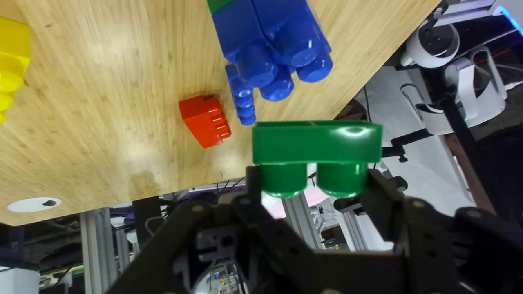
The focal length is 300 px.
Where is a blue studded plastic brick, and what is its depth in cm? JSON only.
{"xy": [244, 43], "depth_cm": 19.4}
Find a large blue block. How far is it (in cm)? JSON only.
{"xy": [291, 29], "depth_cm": 18.3}
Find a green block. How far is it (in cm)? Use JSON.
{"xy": [336, 144], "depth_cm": 14.3}
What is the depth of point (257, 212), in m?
0.114
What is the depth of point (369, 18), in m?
0.392
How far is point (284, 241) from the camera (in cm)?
9.1
